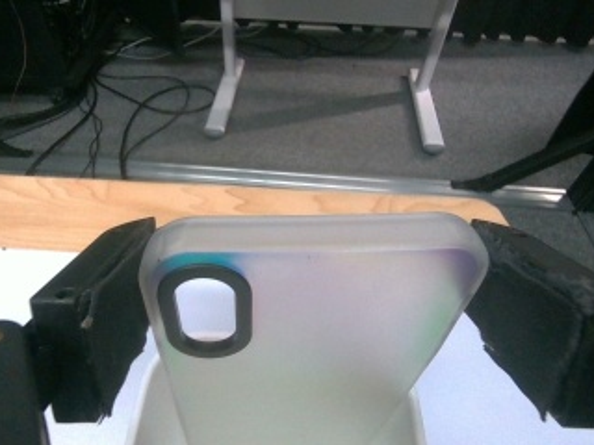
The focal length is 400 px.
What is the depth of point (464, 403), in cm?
23.4
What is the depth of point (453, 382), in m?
0.24
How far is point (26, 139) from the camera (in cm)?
140.2
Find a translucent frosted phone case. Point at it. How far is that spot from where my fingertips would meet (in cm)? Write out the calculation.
Where the fingertips would meet: pixel (300, 244), depth ≈ 11.2 cm
Translucent frosted phone case: pixel (351, 284), depth ≈ 7.5 cm
Ahead = object depth - fingertip depth = 7.5 - 11.2 = -3.7 cm
Right of the fingertips ≈ 0.7 cm
Down from the fingertips ≈ 0.5 cm
Distance = sqrt(ahead^2 + right^2 + down^2) = sqrt((-3.7)^2 + 0.7^2 + 0.5^2) = 3.8 cm
